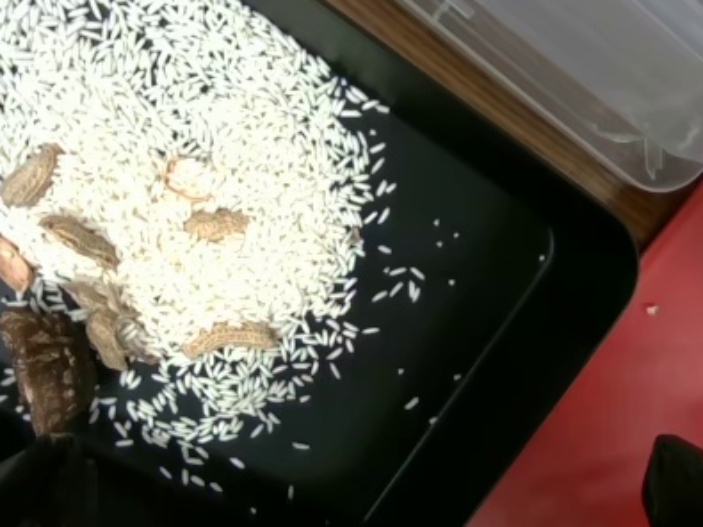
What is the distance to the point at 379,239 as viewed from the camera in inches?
8.40

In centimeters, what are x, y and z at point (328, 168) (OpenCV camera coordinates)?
(-0.8, -3.3, 20.3)

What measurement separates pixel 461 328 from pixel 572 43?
11.2 cm

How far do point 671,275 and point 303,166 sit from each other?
0.158m

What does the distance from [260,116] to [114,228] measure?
6.1 cm

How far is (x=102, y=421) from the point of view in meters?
0.217

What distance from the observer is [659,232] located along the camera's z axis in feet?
0.756

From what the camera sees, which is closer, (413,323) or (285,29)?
(285,29)

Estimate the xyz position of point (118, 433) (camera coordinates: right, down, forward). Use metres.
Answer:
(-0.088, 0.064, 0.220)

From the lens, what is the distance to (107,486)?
0.708ft

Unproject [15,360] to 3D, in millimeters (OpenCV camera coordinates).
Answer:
(-108, 31, 188)

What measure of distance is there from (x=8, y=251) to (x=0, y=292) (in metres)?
0.016

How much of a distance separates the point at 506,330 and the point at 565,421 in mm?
55

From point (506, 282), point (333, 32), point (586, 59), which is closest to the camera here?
point (333, 32)

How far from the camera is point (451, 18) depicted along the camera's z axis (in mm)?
195

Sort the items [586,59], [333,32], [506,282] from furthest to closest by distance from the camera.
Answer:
[506,282] > [586,59] > [333,32]

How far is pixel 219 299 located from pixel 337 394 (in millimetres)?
60

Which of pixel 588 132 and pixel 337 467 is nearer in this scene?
pixel 588 132

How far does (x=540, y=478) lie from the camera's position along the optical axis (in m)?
0.254

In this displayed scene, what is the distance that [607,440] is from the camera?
253 millimetres

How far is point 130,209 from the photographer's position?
0.193 meters

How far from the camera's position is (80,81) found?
184 mm

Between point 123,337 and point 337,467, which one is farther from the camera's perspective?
point 337,467
